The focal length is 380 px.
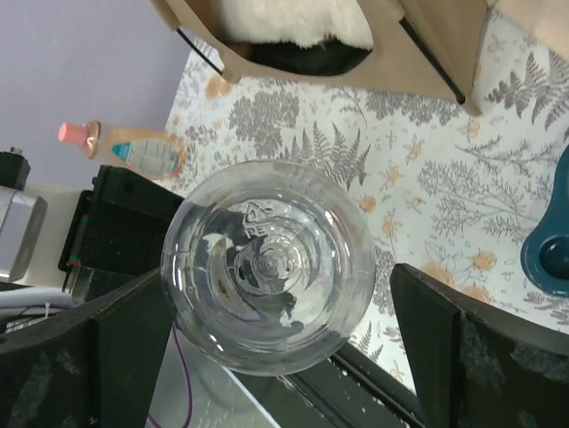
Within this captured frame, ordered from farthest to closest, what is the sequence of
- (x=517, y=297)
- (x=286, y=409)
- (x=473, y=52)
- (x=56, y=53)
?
(x=56, y=53), (x=286, y=409), (x=473, y=52), (x=517, y=297)

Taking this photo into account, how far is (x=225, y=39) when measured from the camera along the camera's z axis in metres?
0.56

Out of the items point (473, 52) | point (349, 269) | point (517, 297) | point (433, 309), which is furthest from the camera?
point (473, 52)

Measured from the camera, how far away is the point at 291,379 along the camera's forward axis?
0.48m

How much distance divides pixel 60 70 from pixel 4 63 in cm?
8.0

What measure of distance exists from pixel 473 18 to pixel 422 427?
1.310 feet

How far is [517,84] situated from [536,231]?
0.489ft

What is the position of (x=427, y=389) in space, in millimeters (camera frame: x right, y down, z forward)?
(42, 52, 110)

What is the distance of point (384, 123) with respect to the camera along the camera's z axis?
1.463 ft

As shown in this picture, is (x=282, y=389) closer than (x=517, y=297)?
No

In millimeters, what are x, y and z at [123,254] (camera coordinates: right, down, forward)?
(-95, 24, 223)

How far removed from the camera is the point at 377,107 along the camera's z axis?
455 millimetres

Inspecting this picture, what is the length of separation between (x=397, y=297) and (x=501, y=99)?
1.030ft

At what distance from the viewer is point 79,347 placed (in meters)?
0.08

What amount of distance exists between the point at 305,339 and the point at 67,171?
30.00 inches

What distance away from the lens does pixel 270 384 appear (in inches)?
19.79

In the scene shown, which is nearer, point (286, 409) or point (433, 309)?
point (433, 309)

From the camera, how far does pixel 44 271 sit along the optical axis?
0.688 feet

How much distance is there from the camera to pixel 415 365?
121 millimetres

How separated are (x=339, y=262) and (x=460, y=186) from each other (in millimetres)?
299

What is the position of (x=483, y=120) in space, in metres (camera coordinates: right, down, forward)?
(0.196, -0.092, 0.374)

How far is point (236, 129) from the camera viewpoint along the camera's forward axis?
0.62m
